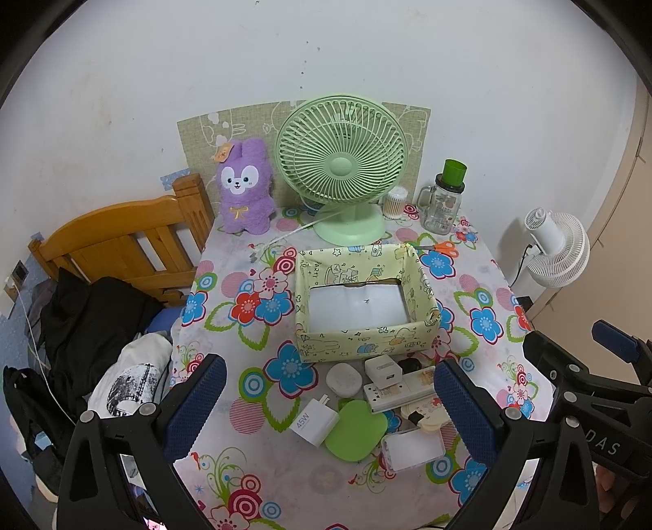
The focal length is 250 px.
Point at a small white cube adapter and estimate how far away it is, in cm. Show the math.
Pixel: (382, 370)
Edges: (368, 377), (399, 366)
Size in the image = sqrt((399 - 368)^2 + (377 - 366)^2) = 33 px
Real size: about 4.7 cm
Depth = focal length * real size / size in the image = 250 * 4.7 / 33 = 35.6 cm
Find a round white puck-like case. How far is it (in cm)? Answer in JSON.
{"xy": [343, 379], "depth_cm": 34.7}
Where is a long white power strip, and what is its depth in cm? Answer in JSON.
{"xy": [397, 393], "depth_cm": 32.0}
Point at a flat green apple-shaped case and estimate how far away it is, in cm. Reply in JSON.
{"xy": [355, 429], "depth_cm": 30.8}
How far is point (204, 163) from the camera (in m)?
0.510
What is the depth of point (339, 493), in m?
0.254
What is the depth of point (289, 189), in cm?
60.8
